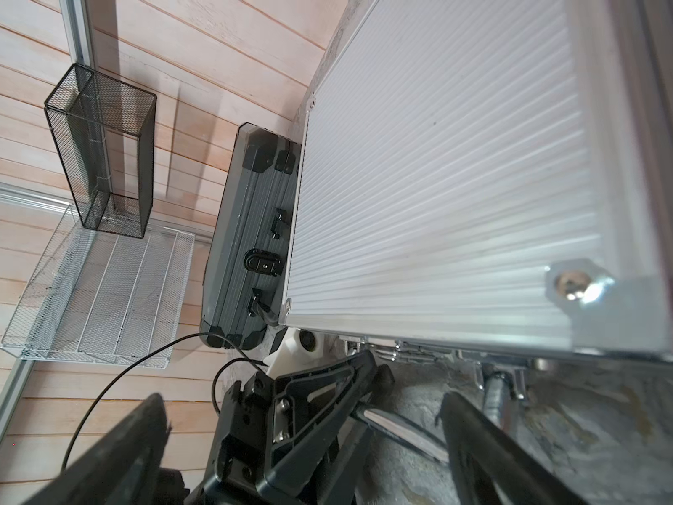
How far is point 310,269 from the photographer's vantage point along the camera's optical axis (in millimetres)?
207

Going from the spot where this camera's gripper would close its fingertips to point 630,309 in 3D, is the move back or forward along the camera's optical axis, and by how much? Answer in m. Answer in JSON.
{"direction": "back", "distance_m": 0.028}

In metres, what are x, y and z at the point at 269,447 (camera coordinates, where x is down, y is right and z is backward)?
(0.106, -0.040, -0.163)

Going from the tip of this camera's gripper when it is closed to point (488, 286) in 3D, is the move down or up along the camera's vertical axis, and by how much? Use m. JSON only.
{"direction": "up", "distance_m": 0.040}

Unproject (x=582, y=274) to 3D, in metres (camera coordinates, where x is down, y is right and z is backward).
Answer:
(0.005, 0.058, -0.074)

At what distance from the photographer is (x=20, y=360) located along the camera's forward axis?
21.45 inches

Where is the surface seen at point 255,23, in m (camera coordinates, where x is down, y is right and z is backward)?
(-0.352, -0.135, -0.448)

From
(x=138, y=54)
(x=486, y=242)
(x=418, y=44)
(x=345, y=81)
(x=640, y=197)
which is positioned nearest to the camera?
(x=640, y=197)

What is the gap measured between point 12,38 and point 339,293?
70.8 cm

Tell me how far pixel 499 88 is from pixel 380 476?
0.218 metres

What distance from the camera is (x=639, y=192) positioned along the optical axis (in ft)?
0.223

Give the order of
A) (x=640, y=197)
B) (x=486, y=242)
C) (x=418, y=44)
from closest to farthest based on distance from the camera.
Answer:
(x=640, y=197)
(x=486, y=242)
(x=418, y=44)

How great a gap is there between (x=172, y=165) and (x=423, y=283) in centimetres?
73.9

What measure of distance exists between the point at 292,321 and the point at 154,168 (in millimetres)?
666

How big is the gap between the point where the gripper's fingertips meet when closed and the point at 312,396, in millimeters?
107

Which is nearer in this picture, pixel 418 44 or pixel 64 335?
pixel 418 44

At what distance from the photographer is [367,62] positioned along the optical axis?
189mm

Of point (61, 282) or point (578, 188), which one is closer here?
point (578, 188)

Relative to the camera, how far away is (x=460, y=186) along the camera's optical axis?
4.27 inches

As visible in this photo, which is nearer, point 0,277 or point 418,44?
point 418,44

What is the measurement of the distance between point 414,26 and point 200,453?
0.851 m

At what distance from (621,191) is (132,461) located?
136mm

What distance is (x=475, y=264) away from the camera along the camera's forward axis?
0.321 ft

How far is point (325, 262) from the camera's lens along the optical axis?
189 millimetres

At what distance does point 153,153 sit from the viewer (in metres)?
0.585

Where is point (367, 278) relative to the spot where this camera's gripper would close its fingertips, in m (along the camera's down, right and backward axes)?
(-0.037, 0.025, -0.052)

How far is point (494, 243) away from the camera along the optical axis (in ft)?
0.308
